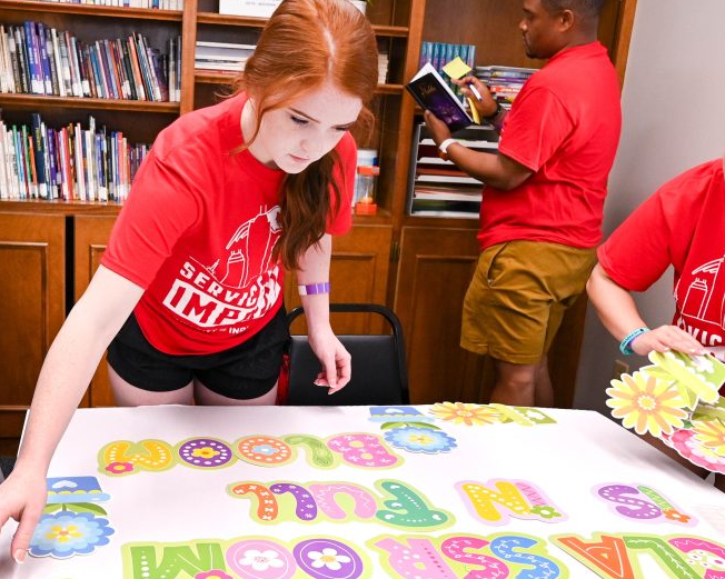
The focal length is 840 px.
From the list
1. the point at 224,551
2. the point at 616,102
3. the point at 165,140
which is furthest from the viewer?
the point at 616,102

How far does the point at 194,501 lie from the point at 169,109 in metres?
2.03

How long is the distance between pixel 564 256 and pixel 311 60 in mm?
1721

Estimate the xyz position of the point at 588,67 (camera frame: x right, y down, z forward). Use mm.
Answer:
(747, -736, 2698)

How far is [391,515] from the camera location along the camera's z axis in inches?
52.2

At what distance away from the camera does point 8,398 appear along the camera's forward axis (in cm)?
314

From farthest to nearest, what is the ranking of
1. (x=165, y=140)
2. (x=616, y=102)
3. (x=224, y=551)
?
1. (x=616, y=102)
2. (x=165, y=140)
3. (x=224, y=551)

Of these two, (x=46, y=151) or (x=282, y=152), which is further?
(x=46, y=151)

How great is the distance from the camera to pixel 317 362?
1.96 m

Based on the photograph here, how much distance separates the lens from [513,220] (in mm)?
2842

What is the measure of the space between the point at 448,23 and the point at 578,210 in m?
1.07

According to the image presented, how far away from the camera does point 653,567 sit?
1.23 meters

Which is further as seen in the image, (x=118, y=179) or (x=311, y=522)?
(x=118, y=179)

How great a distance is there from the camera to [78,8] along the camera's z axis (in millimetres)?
2889

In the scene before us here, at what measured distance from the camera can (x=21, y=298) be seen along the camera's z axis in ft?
9.93

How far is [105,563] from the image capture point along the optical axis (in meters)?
1.15

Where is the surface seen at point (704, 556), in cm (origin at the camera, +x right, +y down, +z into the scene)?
(54, 42, 128)

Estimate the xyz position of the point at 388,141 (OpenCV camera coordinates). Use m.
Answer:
(0.10, -0.58, 3.29)

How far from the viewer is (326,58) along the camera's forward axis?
4.27 ft

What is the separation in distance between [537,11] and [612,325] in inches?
56.3

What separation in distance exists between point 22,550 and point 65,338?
0.95 ft

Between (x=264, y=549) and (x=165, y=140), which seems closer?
(x=264, y=549)

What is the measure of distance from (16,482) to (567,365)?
2725 millimetres
